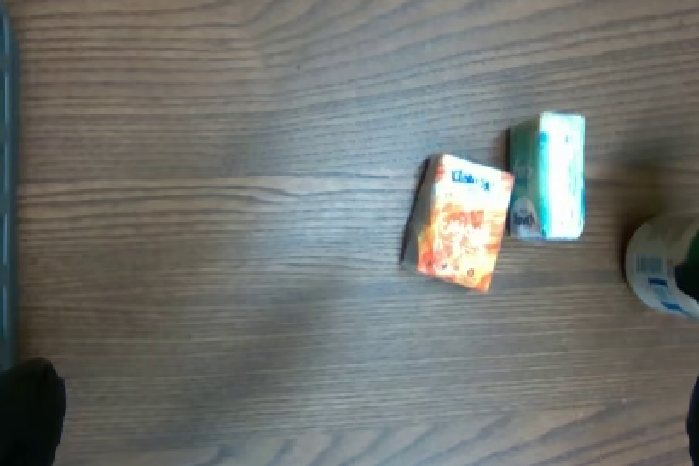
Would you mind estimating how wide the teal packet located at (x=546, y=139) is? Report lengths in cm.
Probably around 3.9 centimeters.

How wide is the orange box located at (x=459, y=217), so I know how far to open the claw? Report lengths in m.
Approximately 0.055 meters.

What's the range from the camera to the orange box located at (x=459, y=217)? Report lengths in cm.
Somewhere near 33.5 centimeters.

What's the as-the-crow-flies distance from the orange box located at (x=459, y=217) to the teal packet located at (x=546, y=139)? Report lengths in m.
roughly 0.068 meters

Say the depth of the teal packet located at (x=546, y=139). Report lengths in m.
About 0.323 meters from the camera.

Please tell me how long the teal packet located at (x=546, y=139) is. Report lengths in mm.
I'd guess 74 millimeters.

